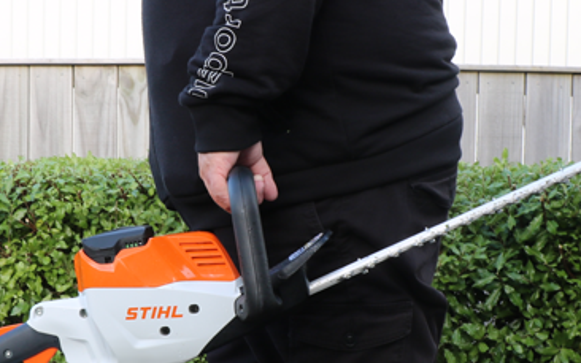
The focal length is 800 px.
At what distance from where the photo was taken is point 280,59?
4.24 feet

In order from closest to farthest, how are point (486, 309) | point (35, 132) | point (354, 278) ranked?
point (354, 278), point (486, 309), point (35, 132)

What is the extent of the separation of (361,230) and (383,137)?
6.7 inches

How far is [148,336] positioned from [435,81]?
0.69 m

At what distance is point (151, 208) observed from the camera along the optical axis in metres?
2.43

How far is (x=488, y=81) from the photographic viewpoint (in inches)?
158

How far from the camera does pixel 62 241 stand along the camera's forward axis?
2454mm

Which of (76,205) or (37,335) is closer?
(37,335)

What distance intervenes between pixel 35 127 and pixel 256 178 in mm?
3050

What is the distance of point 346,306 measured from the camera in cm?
140

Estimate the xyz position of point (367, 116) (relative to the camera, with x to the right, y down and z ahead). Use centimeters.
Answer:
(14, -11, 141)

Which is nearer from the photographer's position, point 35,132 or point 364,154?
point 364,154

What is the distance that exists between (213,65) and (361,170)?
0.32 metres

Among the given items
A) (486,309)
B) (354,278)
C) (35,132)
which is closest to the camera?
(354,278)

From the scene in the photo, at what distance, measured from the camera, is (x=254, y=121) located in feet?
4.39

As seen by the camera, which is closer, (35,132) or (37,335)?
(37,335)

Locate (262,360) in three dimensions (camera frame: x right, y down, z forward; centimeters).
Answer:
(-5, 35, 153)

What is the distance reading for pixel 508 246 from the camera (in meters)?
2.28

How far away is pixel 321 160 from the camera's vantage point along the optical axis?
142 centimetres

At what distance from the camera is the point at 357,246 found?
4.67 feet

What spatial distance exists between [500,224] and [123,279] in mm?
1229

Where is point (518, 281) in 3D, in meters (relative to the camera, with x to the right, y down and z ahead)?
(0.65, 0.28, 2.25)

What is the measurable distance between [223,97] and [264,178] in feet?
0.55
